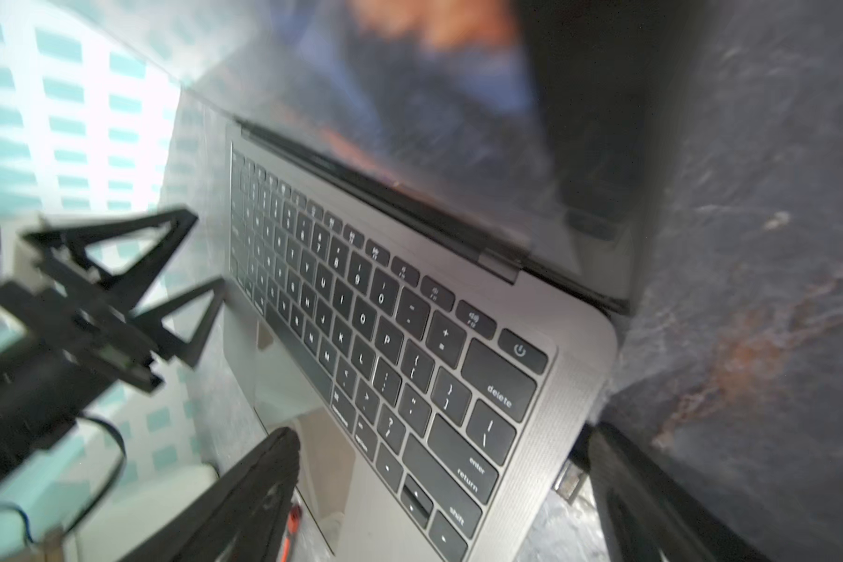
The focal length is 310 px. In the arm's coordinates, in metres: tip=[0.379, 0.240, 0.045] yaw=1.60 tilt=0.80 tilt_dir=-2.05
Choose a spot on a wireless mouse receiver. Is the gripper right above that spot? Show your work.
Wireless mouse receiver: at (569, 479)
Where the gripper would land: (498, 411)
Gap right in the image ≈ 0.026 m
Gap up in the image ≈ -0.013 m
Image right, in the arm's axes = (cos(yaw), sin(yaw)) = (cos(1.60), sin(1.60)) = (-0.029, 1.000)
Image up, in the arm's axes = (-sin(yaw), cos(yaw)) = (-1.000, -0.029)
Move = gap right × image right + gap up × image up = 0.026 × (-0.029, 1.000) + (-0.013) × (-1.000, -0.029) = (0.012, 0.026) m
Target = tip + move = (0.379, 0.240) + (0.012, 0.026) = (0.391, 0.266) m
Distance to move = √(0.012² + 0.026²) = 0.029 m
Lined up (within 0.02 m)? 0.029 ≥ 0.02, so no
